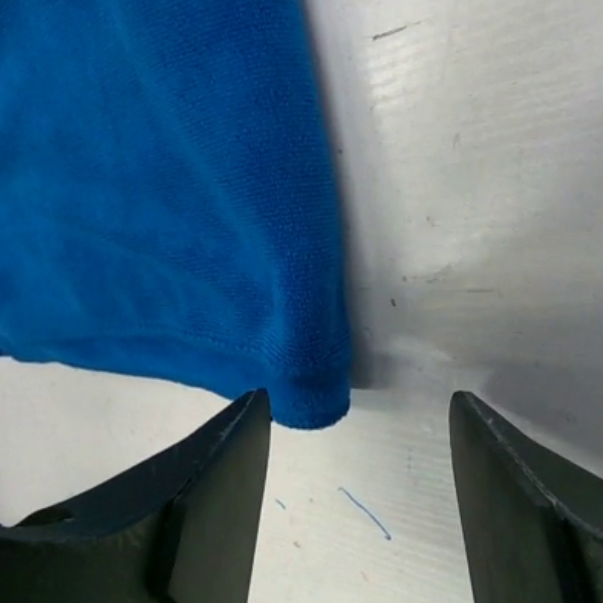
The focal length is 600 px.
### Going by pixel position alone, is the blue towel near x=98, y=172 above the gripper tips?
yes

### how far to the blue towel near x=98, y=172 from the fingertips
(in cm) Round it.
13

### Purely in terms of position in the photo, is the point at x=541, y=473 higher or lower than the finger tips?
lower

